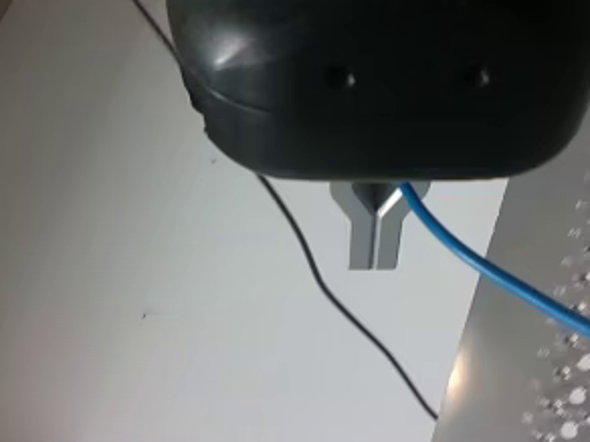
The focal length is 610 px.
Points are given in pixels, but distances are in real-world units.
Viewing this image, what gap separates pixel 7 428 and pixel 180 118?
33.87 inches

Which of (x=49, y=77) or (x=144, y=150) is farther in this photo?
(x=49, y=77)

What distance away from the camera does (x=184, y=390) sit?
128.1cm

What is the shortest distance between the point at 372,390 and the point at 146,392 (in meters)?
0.52

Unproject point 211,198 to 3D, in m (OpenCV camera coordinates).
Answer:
(-0.199, -0.053, 1.469)

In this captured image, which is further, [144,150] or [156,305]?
[144,150]

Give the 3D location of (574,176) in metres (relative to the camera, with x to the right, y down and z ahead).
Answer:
(0.182, -0.029, 0.393)

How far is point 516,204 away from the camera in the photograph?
0.40 m

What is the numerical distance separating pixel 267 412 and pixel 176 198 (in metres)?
0.60

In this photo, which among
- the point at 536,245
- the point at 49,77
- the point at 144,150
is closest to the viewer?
the point at 536,245

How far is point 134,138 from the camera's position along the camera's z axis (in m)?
1.69

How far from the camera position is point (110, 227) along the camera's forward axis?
62.56 inches

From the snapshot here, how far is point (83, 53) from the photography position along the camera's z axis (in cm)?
197.0

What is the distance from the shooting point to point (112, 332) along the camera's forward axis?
1.44 m

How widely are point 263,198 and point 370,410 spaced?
53.9 cm

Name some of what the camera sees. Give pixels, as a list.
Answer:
- cable (536, 301)

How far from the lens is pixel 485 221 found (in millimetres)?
1078

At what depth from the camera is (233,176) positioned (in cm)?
146.2
